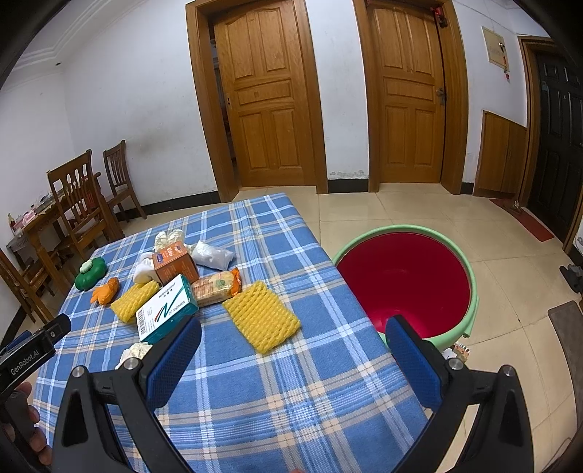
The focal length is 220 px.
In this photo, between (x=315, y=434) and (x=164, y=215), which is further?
(x=164, y=215)

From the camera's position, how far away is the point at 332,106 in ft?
4.63

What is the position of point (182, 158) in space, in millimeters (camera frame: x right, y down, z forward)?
(-1015, -872, 1752)

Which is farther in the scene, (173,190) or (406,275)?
(173,190)

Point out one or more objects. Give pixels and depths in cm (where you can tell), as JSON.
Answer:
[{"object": "white capsule box", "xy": [165, 308], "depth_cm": 22.1}, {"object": "snack packet", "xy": [216, 286], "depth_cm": 26.0}, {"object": "clear bag", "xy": [213, 256]}, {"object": "orange box", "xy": [175, 262], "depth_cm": 24.7}]

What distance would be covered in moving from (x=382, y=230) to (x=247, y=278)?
254 millimetres

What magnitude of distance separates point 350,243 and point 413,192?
1.76m

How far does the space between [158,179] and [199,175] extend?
1.590 feet

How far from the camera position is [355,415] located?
141 millimetres

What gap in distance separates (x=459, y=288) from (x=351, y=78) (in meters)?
1.67

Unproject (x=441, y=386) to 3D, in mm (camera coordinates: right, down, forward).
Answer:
(50, 45, 53)

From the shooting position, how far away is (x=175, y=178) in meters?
1.88

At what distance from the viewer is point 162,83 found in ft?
4.20

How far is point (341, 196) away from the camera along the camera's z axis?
5.874 ft

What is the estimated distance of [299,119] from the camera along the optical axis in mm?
1678

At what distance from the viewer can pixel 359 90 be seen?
1.30 meters

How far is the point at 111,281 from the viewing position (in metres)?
0.29

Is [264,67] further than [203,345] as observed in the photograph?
Yes
